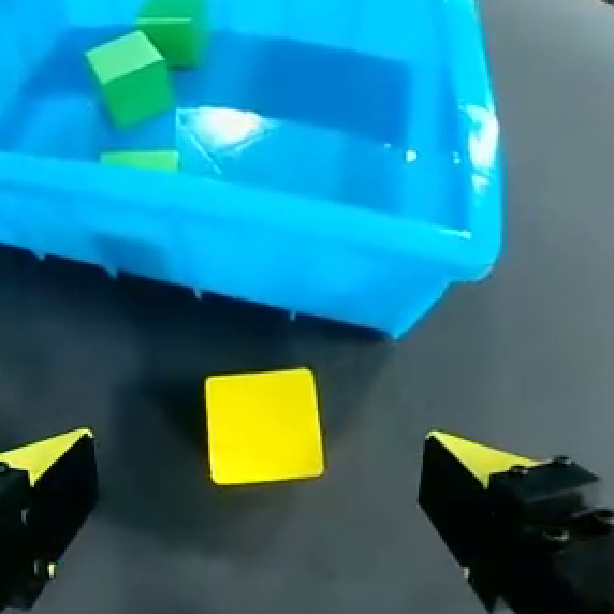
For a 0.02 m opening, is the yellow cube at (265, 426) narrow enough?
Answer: No
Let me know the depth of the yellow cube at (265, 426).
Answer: 0.117 m
